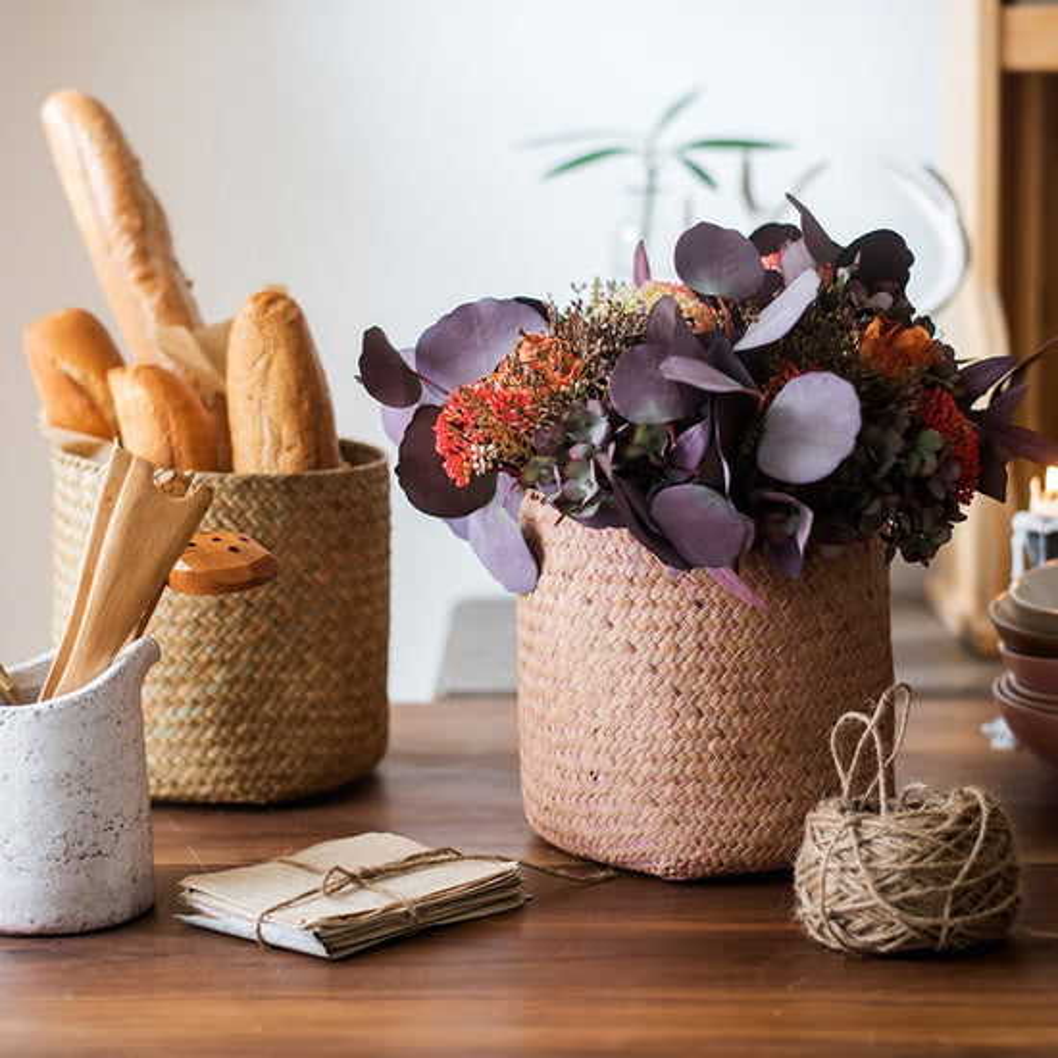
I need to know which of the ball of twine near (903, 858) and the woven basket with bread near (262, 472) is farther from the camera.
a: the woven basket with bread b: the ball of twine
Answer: a
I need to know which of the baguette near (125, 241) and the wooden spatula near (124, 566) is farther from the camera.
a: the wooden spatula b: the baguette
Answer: b
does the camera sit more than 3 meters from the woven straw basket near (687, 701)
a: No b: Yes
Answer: a
